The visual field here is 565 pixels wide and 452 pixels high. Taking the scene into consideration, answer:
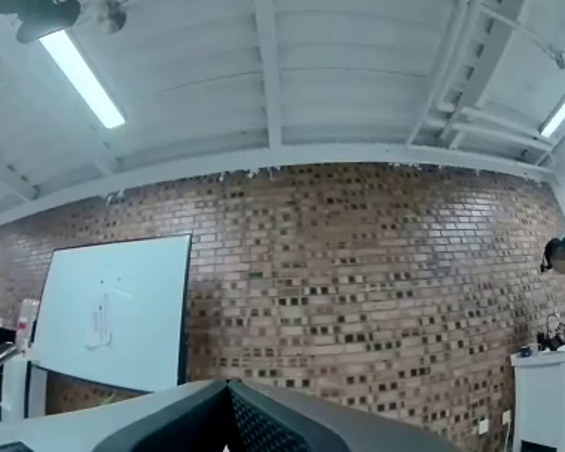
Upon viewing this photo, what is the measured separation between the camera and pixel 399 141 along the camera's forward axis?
3012mm

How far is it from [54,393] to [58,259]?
1424 mm

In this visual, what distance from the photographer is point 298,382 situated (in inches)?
55.77

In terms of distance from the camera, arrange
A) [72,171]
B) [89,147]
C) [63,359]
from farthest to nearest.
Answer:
[72,171] → [89,147] → [63,359]

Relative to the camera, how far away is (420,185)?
7.852 feet

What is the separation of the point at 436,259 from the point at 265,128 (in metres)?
2.28

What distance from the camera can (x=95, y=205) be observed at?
218.9 centimetres

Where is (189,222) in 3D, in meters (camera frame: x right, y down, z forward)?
(-0.895, -0.055, 2.066)

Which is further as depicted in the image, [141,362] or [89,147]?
[89,147]

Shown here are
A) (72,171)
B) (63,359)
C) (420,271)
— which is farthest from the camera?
(72,171)

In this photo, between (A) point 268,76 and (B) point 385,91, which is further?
(B) point 385,91

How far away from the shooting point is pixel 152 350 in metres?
1.13

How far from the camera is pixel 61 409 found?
102.1 cm

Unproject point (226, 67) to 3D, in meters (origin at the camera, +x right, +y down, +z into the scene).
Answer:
(-0.462, -1.556, 1.966)

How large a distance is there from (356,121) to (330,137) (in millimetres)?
367

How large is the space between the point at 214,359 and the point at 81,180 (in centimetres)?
337.9

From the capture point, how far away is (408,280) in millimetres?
1851

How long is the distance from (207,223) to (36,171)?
10.282ft

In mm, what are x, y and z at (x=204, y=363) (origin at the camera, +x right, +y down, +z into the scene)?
(-567, 1051, 1435)

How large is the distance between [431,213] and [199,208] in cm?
234.3

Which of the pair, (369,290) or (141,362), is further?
(369,290)

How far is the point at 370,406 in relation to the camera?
134.9cm

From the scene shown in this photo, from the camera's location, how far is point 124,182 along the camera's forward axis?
2.34 meters
